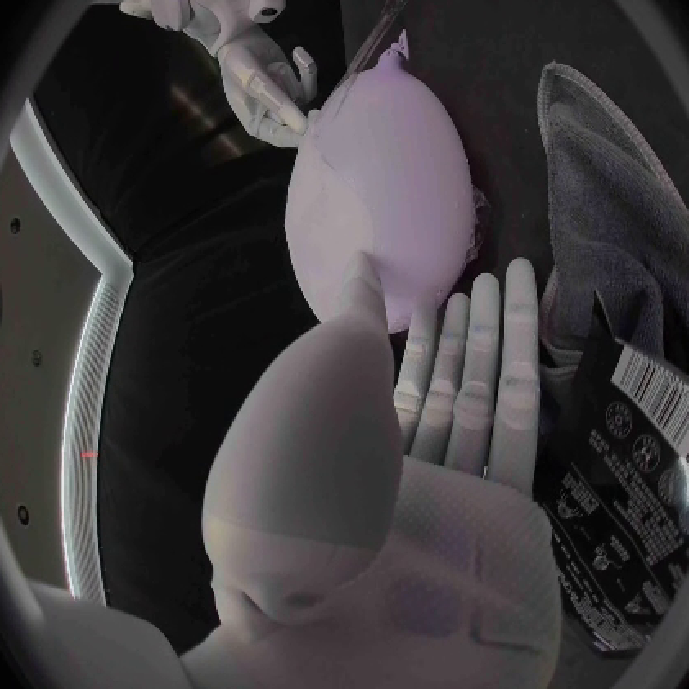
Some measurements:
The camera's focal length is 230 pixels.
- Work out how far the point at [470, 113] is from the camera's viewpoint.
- Close to 11.7 centimeters.
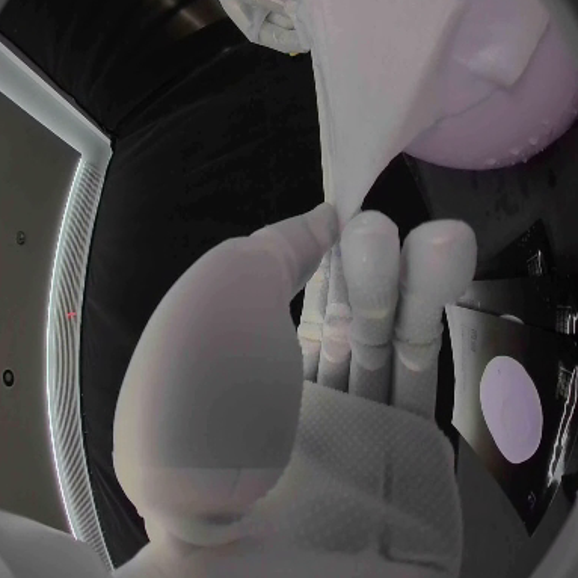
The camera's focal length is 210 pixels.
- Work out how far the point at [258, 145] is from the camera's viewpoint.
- Close to 64.6 centimeters.
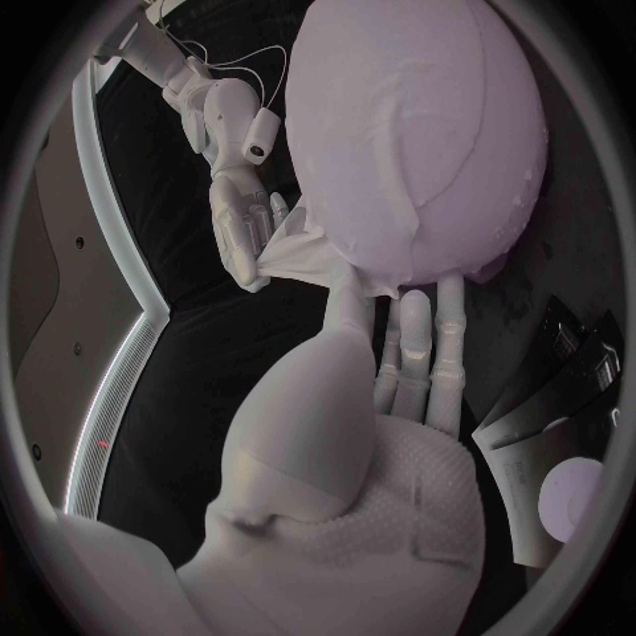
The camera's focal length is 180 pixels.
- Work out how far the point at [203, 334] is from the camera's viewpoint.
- Close to 90.8 centimeters.
